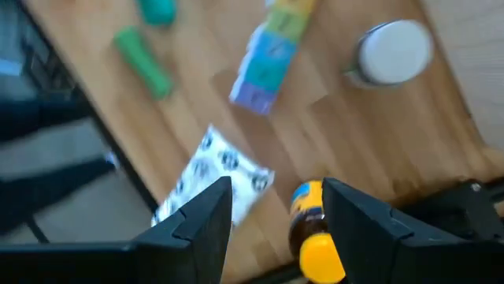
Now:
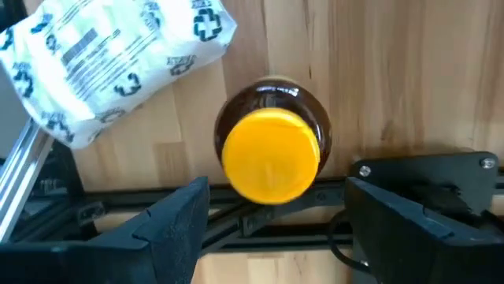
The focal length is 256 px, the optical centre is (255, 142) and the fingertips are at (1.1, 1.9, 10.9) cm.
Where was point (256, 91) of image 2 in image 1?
[304, 221]
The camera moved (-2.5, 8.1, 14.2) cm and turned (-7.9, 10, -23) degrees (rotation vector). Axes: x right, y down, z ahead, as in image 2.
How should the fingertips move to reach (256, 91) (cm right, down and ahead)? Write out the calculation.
Same point in image 1: (304, 221)
Lens distortion: small
With the camera's turn undone = (304, 221) rotated by (7.9, -10, 23) degrees = (233, 188)
Shift in y = 188 - 91 = 97 px
Pixels from centre = 188 - 142 = 46 px
Depth = (focal length * move down - pixels from centre * move ahead) / shift = (256 * 8.1 - 46 * 14.2) / 97 = (2073.6 - 653.2) / 97 = 1420.4 / 97 = 14.6 cm
Right of the camera = (x - centre x) * depth / focal length = (256 - 255) * 14.6 / 256 = 0.1 cm
Down from the camera = (y - centre y) * depth / focal length = (91 - 142) * 14.6 / 256 = -2.9 cm
Offset = (right, down, depth) - fingertips = (0.1, -2.9, 14.6) - (1.1, 1.9, 10.9) = (-1.0, -4.8, 3.7) cm
Between the fingers? no
